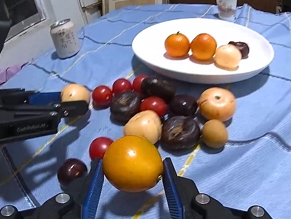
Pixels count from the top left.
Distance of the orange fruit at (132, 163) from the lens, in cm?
The depth is 10.9 centimeters.
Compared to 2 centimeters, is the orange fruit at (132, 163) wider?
yes
